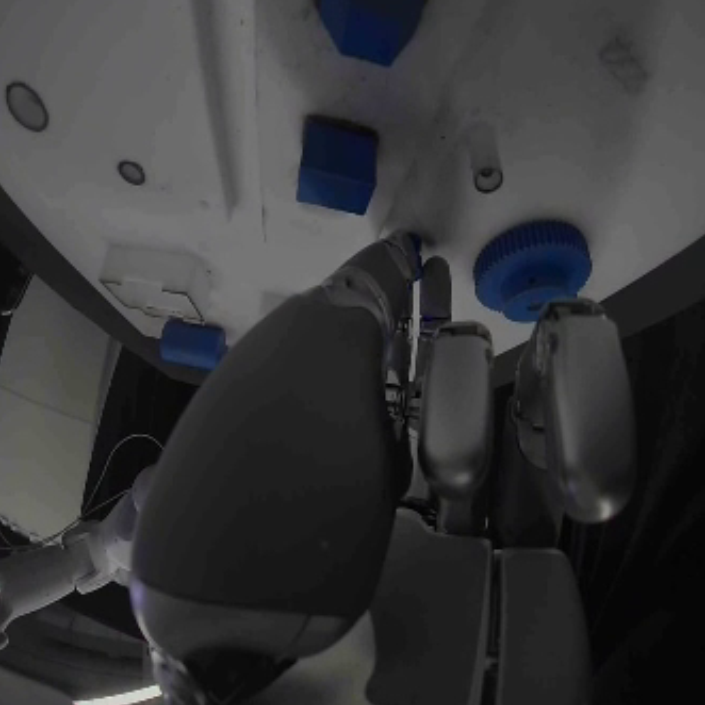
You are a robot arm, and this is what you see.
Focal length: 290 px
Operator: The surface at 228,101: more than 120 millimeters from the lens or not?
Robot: No.
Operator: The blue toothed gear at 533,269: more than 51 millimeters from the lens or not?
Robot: Yes.
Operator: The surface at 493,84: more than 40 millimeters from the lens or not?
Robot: Yes.
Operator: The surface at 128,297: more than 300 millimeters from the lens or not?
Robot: No.
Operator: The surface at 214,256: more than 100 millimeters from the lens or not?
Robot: Yes.
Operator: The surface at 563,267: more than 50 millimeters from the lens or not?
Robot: Yes.
